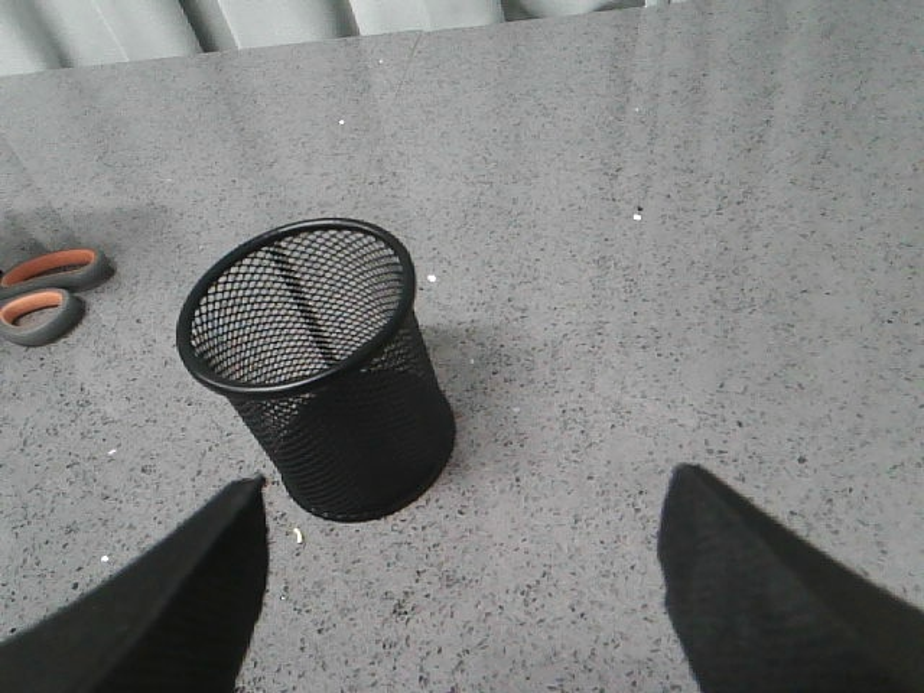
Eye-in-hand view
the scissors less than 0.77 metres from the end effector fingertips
yes
